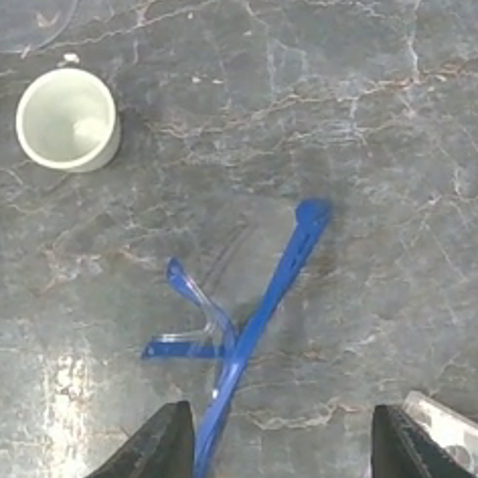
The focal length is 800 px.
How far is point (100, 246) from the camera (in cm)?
38.6
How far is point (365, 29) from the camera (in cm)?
38.8
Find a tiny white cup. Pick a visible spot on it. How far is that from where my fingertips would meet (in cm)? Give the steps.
Where the fingertips would meet: at (281, 422), depth: about 14.9 cm
Tiny white cup: at (67, 118), depth: about 37.0 cm
Ahead = object depth - fingertip depth = 37.0 - 14.9 = 22.1 cm
Right of the fingertips: about -10.3 cm
Down from the fingertips: about -11.1 cm
Distance = sqrt(ahead^2 + right^2 + down^2) = sqrt(22.1^2 + (-10.3)^2 + (-11.1)^2) = 26.8 cm
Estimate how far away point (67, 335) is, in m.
0.383
